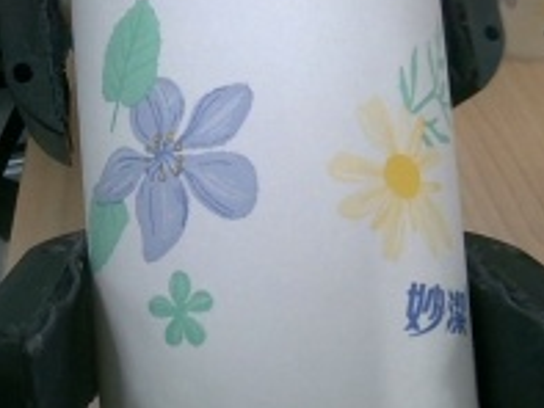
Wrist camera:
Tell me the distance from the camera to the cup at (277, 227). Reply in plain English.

Depth: 69 mm.

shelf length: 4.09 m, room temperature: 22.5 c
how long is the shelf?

the shelf is 4.09 m long.

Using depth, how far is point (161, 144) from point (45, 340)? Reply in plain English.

27 mm or so.

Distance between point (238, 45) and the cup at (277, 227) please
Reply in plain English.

About 22 mm apart.

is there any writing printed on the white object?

yes, there are some blue characters printed on it.

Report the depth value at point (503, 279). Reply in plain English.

I'd say 80 mm.

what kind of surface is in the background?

a light wood-look surface

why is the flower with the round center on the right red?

it's actually yellow, not red.

